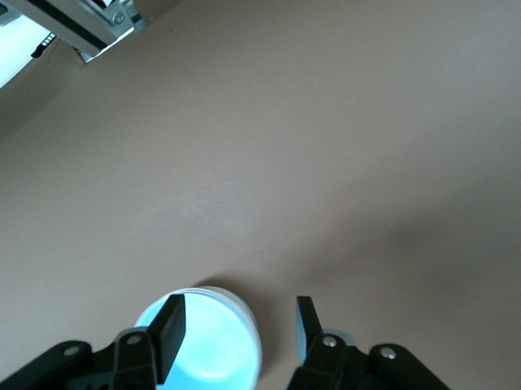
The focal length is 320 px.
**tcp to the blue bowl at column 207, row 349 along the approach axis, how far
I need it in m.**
0.146 meters

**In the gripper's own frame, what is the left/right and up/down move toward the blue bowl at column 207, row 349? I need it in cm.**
left 4.4 centimeters, down 11.6 centimeters

